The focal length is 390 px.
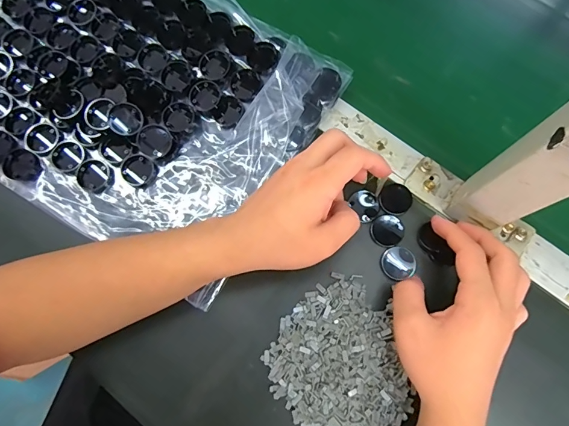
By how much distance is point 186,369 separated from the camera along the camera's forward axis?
34.1cm

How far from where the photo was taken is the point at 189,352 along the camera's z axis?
347mm

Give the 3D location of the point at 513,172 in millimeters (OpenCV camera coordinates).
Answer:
(150, -26, 253)

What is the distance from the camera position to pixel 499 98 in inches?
14.87

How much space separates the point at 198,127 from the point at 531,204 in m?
0.287

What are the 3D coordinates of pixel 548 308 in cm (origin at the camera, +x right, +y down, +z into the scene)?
(23.5, 8.5, 34.1)

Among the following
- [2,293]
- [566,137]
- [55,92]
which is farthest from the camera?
[55,92]

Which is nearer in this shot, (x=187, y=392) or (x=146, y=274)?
(x=146, y=274)

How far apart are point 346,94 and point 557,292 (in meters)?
0.267

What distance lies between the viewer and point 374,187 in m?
0.370

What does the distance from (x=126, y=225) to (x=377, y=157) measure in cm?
23.2

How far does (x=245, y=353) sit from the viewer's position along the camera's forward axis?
341 millimetres

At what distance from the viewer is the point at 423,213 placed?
363 mm

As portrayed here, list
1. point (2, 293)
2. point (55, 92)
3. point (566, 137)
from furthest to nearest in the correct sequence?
point (55, 92) → point (2, 293) → point (566, 137)

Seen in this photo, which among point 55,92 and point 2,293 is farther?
point 55,92

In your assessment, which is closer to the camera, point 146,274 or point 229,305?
point 146,274

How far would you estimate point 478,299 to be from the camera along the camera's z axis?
26.9cm

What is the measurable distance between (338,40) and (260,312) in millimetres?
295

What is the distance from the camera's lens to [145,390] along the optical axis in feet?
1.099

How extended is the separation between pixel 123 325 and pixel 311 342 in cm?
15.9

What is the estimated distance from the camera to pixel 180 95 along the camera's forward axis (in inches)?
14.61

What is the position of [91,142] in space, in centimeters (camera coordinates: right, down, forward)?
(-18.3, -6.7, 36.7)

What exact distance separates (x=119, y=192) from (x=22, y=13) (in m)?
0.219
